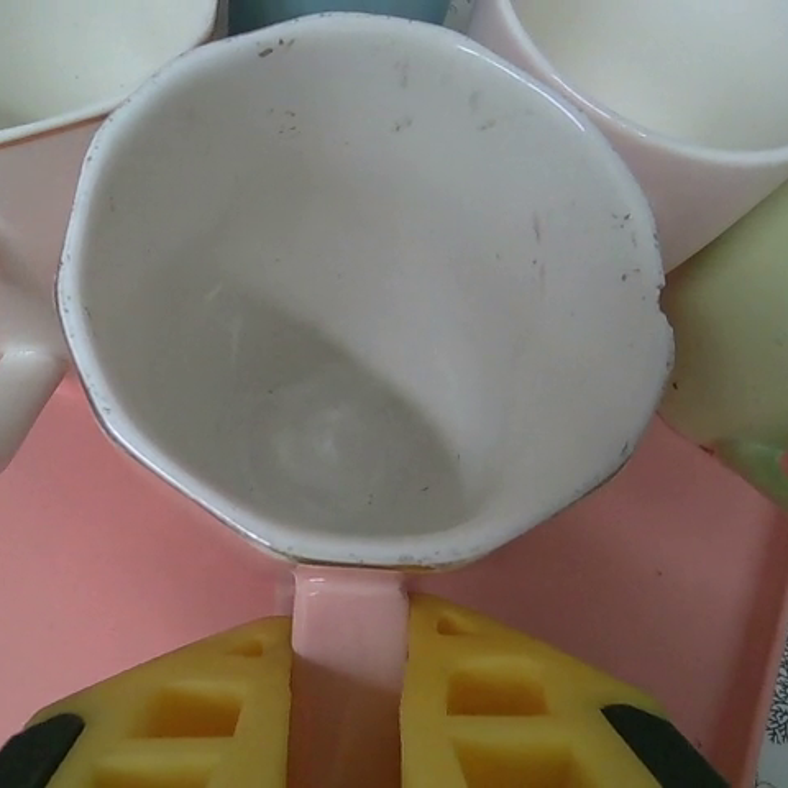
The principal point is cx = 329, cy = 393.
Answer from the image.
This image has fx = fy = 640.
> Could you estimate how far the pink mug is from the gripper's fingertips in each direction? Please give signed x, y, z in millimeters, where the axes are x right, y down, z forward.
5, -58, 37
